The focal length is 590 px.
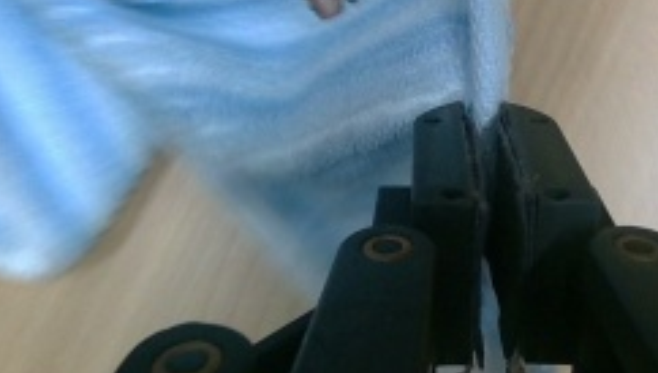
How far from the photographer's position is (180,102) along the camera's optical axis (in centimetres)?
18.0

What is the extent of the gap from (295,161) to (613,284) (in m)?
0.118

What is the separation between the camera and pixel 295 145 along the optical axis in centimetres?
17.0

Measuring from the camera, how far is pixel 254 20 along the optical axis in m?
0.174

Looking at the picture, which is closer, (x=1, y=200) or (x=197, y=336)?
(x=197, y=336)

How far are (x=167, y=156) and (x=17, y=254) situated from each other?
0.184 feet

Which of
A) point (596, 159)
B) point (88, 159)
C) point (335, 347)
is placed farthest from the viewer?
point (88, 159)

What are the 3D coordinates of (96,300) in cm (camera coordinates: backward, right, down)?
(-20.7, -7.3, 3.6)

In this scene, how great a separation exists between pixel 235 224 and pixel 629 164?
120 millimetres

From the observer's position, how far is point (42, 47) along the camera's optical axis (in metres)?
0.191

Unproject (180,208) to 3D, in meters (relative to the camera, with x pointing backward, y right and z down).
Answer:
(-0.197, -0.046, 0.006)

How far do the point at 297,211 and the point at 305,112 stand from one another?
2.9cm

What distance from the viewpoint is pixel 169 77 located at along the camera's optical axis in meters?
0.179

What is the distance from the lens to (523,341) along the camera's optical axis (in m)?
0.081

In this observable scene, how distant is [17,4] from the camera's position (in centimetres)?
18.9

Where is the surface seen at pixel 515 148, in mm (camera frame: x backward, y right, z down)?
(-90, 30, -6)

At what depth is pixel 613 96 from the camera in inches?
6.13

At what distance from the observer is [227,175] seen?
0.184 m

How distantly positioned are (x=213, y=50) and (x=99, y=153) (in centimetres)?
5.0

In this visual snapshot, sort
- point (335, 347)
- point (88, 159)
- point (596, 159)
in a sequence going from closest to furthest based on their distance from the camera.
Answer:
point (335, 347)
point (596, 159)
point (88, 159)

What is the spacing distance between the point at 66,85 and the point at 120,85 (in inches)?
0.77

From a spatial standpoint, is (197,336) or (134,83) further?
(134,83)
